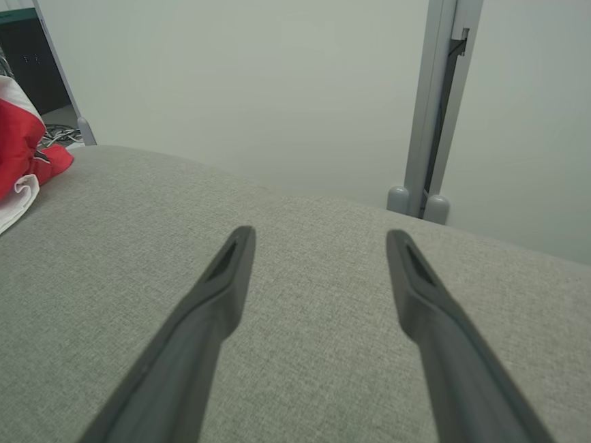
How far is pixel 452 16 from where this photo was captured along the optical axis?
42.5 cm

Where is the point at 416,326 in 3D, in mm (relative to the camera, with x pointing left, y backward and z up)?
(-29, -78, -25)

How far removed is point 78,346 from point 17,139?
0.262 m

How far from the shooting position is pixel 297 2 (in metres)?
0.521

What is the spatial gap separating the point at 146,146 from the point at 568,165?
37.94 inches

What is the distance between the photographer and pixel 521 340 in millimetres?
189

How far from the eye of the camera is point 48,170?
416 mm

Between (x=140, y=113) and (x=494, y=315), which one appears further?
(x=140, y=113)

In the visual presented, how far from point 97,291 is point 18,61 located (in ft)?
7.160

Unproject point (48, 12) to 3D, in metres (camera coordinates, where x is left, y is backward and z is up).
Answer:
(0.637, -0.867, 0.539)

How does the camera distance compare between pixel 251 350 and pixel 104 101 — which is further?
pixel 104 101

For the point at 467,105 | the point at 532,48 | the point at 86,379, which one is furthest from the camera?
the point at 467,105

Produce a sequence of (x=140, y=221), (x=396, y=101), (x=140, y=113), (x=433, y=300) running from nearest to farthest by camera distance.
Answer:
1. (x=433, y=300)
2. (x=140, y=221)
3. (x=396, y=101)
4. (x=140, y=113)

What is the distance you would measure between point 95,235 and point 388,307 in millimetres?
257

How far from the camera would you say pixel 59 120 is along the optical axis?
187.9cm

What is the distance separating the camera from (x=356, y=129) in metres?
0.583

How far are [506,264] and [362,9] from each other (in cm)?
41.7

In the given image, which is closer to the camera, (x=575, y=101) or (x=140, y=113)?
(x=575, y=101)

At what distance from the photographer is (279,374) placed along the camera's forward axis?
18.2cm

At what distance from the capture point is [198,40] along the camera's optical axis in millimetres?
667

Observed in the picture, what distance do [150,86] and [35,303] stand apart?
709 millimetres

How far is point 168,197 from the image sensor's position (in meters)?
0.363

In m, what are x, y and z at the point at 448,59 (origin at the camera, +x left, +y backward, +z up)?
(-0.220, -0.459, 0.235)
